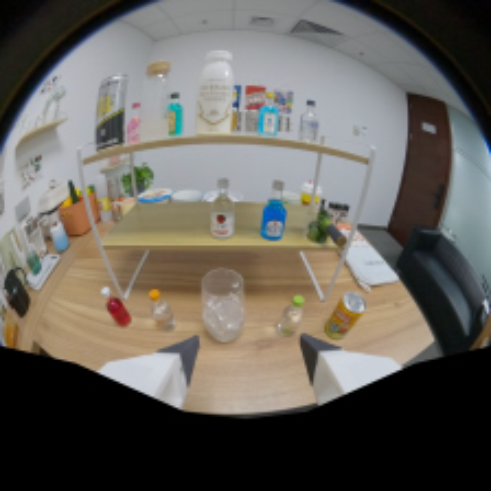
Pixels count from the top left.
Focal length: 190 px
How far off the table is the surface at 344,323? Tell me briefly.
Relative to the table, the height of the surface at 344,323 is 2.3 inches.
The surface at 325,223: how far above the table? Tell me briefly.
Relative to the table, the height of the surface at 325,223 is 7.9 inches.
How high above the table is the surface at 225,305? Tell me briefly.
Relative to the table, the height of the surface at 225,305 is 4.6 inches.
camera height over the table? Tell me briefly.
The lens's height over the table is 13.2 inches.
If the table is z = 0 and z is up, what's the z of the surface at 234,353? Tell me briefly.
Measured up from the table, the surface at 234,353 is at 0.0 inches.
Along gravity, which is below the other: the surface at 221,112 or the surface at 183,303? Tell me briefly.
The one that's lower is the surface at 183,303.
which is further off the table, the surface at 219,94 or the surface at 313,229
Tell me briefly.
Of the surface at 219,94 and the surface at 313,229, the surface at 219,94 is higher.
